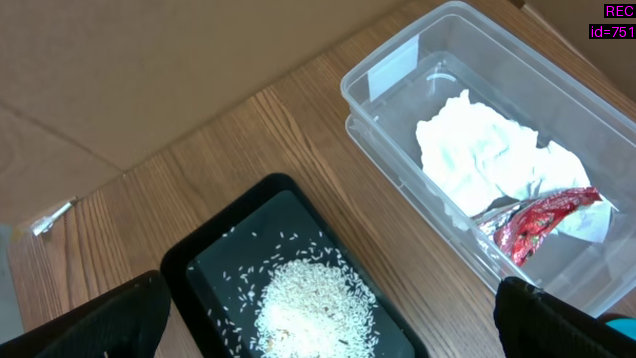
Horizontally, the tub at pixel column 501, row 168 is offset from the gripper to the right.
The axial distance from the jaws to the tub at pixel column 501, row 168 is 29.6 cm.
